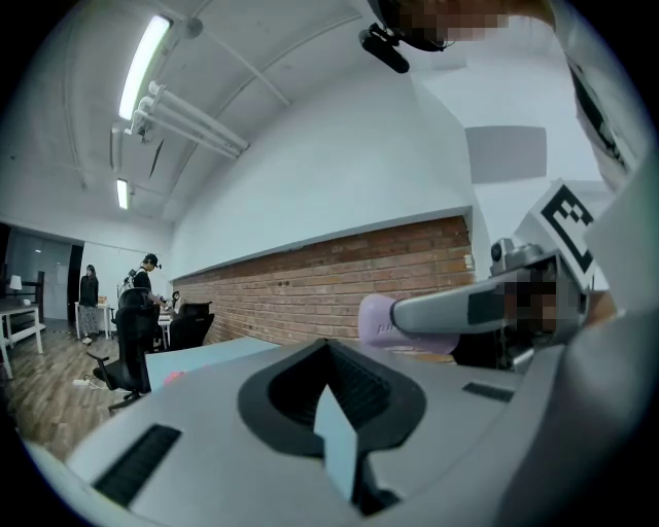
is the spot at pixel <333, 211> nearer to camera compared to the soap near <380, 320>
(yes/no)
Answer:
no
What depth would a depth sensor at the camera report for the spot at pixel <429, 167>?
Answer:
roughly 56.9 cm
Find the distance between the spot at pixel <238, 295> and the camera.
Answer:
roughly 134.8 cm
